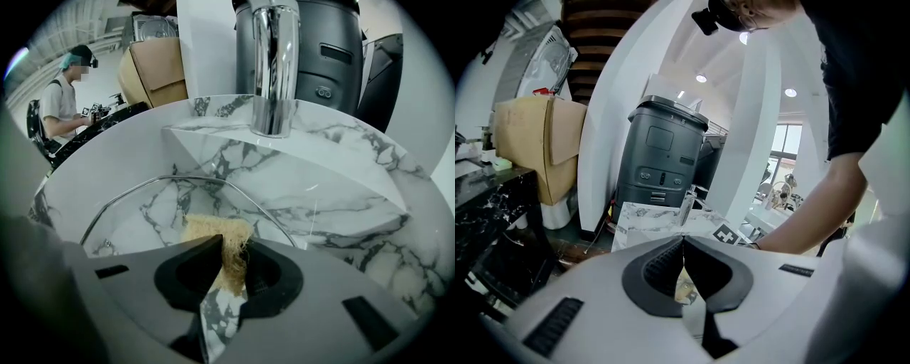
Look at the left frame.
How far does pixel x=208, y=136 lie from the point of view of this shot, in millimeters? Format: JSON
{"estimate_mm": 127}
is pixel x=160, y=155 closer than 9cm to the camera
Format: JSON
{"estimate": false}
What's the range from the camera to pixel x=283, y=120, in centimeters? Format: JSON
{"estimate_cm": 9.6}
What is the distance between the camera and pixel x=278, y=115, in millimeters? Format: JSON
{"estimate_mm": 93}
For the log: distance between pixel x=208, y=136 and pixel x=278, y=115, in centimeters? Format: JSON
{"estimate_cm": 8.4}
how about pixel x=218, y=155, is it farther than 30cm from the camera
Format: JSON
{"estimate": false}
